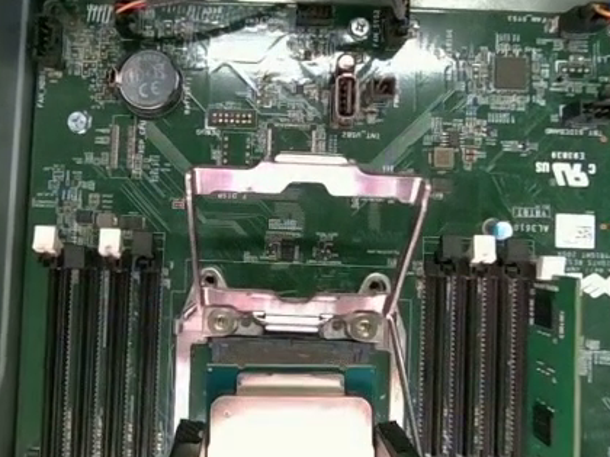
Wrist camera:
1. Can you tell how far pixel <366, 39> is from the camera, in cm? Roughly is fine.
Approximately 20 centimeters.
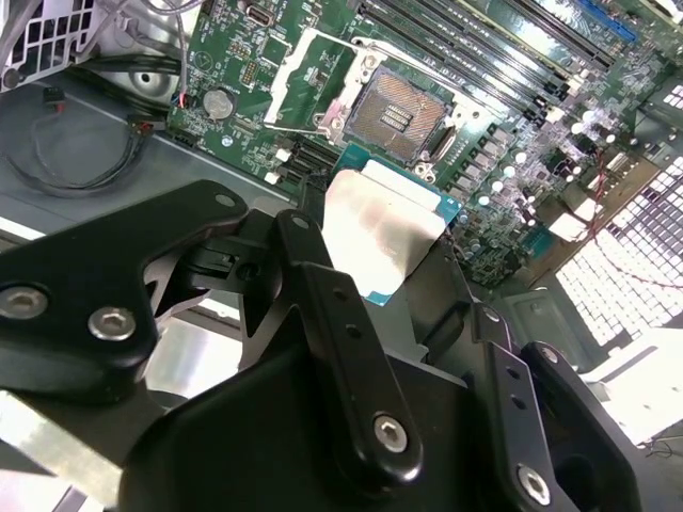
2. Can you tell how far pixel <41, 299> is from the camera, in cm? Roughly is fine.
Approximately 6 centimeters.
